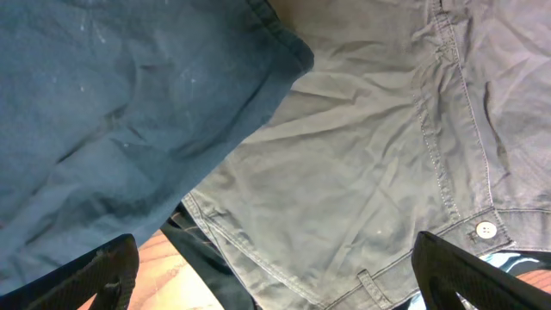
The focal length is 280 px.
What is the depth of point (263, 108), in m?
0.251
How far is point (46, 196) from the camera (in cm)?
25.5
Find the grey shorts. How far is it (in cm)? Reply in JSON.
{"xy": [362, 173], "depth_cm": 25.9}
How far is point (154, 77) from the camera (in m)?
0.246
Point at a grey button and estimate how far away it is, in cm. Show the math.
Pixel: (486, 230)
Edges: (475, 230), (497, 230)
Size in pixels = 497 - 475 = 22 px
Physical size ≈ 2.0 cm
Distance = focal length * physical size / size in pixels = 280 * 2.0 / 22 = 25.5 cm
